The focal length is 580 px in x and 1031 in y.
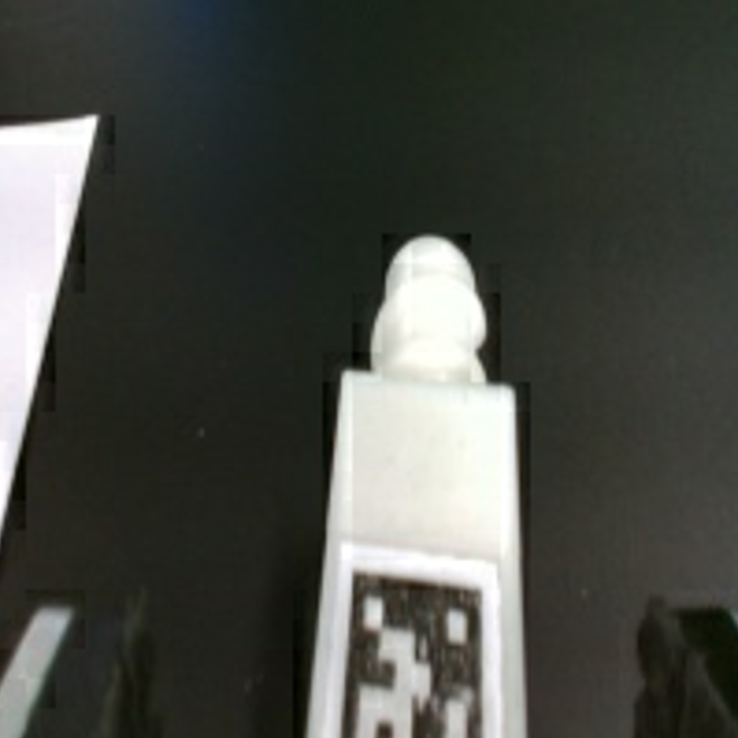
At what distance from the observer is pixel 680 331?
14.4 centimetres

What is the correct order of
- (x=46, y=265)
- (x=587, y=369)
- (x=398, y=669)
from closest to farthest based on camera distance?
(x=398, y=669) → (x=587, y=369) → (x=46, y=265)

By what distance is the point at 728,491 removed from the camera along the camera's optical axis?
128 millimetres

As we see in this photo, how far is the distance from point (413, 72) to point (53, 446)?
0.392ft

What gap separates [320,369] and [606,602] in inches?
2.76

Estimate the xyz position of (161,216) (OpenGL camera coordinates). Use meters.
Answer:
(-0.060, 0.025, -0.167)

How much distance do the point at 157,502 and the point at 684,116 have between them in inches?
6.16

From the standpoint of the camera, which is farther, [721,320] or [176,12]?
[176,12]

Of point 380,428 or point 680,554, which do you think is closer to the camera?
point 380,428

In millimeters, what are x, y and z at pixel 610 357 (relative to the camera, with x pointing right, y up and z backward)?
(58, 2, -142)

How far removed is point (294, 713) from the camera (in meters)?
0.12

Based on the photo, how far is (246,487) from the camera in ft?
0.44

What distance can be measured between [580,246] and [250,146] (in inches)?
3.79

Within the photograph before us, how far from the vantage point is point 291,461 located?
0.14m

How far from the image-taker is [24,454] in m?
0.14

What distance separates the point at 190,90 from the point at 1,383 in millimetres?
76

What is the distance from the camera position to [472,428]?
0.10 metres

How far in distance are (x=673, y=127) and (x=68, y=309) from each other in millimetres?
171

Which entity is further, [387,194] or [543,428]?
[387,194]

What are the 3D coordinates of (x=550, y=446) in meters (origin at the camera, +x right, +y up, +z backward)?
(0.041, -0.010, -0.134)

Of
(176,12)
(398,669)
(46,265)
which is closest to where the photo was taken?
(398,669)

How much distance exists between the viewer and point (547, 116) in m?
0.17

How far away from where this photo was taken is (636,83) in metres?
0.18
